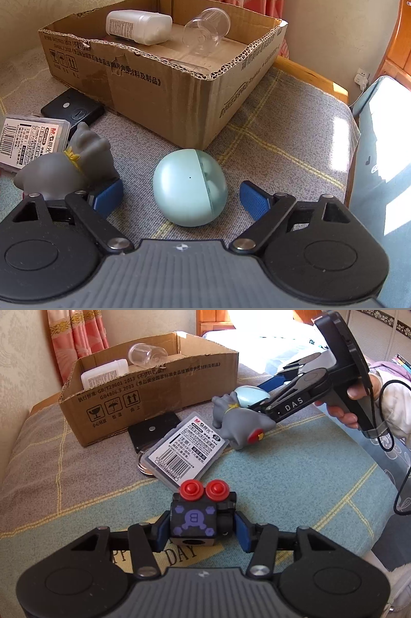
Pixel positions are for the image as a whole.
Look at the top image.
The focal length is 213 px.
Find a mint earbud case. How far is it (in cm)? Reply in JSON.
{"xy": [189, 187], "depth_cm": 13.0}
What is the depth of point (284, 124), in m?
0.212
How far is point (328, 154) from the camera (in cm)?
18.4
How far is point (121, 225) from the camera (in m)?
0.135
